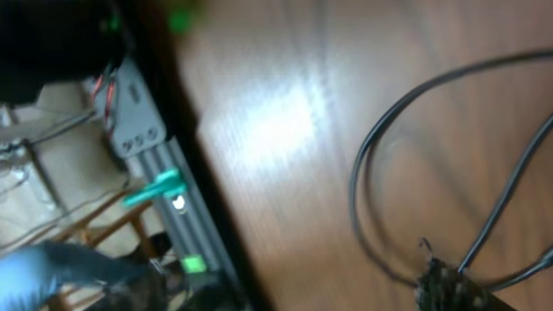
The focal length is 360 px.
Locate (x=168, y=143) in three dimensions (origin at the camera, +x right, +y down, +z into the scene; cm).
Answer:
(-9.1, -1.0, 30.7)

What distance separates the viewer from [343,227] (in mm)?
271

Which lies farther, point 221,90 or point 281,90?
point 221,90

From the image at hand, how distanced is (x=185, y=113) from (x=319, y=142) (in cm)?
12.5

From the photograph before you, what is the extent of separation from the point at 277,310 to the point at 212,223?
106 mm

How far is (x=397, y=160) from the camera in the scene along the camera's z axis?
23.5cm

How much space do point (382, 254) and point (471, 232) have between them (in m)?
0.064

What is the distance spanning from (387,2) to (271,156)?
134 mm

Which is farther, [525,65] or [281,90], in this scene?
[281,90]

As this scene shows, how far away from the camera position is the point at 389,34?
0.703ft

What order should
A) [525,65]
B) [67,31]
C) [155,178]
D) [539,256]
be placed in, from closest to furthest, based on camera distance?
[525,65], [539,256], [67,31], [155,178]

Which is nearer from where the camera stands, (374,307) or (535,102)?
(535,102)

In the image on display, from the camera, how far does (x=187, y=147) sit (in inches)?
12.30

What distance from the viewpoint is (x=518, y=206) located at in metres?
0.207

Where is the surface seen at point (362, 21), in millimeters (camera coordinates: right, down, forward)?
(52, -80, 220)

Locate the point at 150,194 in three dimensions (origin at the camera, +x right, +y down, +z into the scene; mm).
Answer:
(-108, 33, 314)

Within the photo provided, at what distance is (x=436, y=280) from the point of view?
0.083 meters

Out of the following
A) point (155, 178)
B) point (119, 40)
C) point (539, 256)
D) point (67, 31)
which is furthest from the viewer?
point (155, 178)

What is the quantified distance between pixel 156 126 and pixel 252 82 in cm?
8.9

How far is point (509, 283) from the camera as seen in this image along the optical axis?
221 mm

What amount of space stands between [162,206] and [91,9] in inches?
6.76

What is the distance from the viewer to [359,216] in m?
0.262

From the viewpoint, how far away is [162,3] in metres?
0.290
